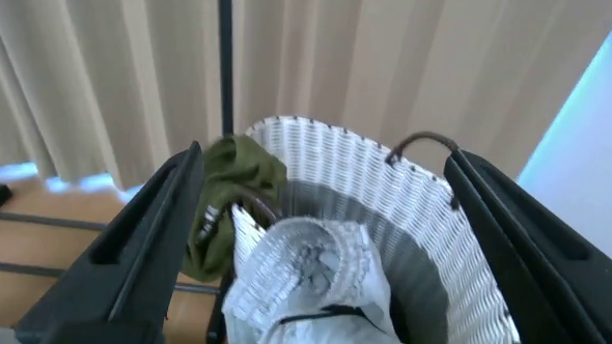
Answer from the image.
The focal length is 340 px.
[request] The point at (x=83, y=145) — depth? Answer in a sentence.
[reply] The camera sees the point at (x=83, y=145) at a depth of 95.0 centimetres.
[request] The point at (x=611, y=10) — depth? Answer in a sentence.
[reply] The camera sees the point at (x=611, y=10) at a depth of 61.0 centimetres.
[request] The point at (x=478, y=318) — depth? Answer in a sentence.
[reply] The camera sees the point at (x=478, y=318) at a depth of 43.8 centimetres.
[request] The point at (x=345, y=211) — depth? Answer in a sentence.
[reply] The camera sees the point at (x=345, y=211) at a depth of 69.2 centimetres.
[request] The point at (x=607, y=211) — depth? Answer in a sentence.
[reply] The camera sees the point at (x=607, y=211) at a depth of 64.3 centimetres.
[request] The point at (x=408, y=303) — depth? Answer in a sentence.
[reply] The camera sees the point at (x=408, y=303) at a depth of 62.9 centimetres.
